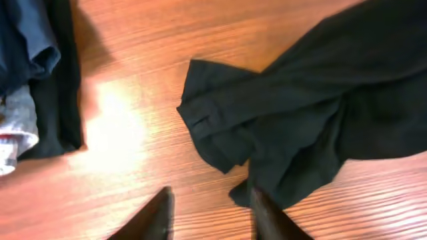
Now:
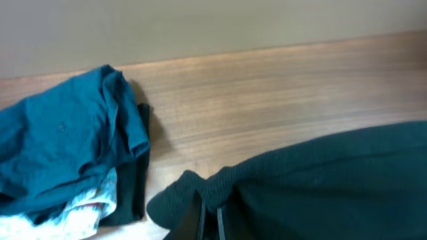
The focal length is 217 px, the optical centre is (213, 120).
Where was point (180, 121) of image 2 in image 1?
[117, 17]
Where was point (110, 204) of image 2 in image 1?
[29, 134]
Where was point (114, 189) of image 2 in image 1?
[29, 116]
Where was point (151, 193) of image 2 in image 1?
[89, 118]
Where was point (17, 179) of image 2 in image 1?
out of view
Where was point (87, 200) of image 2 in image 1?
out of view
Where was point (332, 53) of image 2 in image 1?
out of view
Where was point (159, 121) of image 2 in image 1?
[88, 18]
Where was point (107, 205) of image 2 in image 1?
[26, 135]
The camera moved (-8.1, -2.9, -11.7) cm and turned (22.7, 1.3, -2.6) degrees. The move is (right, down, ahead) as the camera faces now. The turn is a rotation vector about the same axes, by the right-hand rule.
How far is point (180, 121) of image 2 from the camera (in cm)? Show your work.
Match in image 1: (117, 17)
Lens distortion: small
Corrected for the turn = (117, 17) rotated by (-22.7, -1.3, 2.6) degrees = (123, 105)
Shift in x = 123 - 180 = -57 px
Pixels from centre = 123 - 213 = -90 px
Depth = (focal length × move right - pixels from centre × move ahead) / shift = (217 × (-8.1) - (-90) × (-11.7)) / (-57) = (-1757.7 - 1053) / (-57) = -2810.7 / (-57) = 49.3 cm
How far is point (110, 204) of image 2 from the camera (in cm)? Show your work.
Match in image 1: (29, 134)
Lens distortion: small
Corrected for the turn = (29, 134) rotated by (-22.7, -1.3, 2.6) degrees = (-3, 219)
Shift in x = -3 - 110 = -113 px
Pixels from centre = -3 - 213 = -216 px
Depth = (focal length × move right - pixels from centre × move ahead) / shift = (217 × (-8.1) - (-216) × (-11.7)) / (-113) = (-1757.7 - 2527.2) / (-113) = -4284.9 / (-113) = 37.9 cm
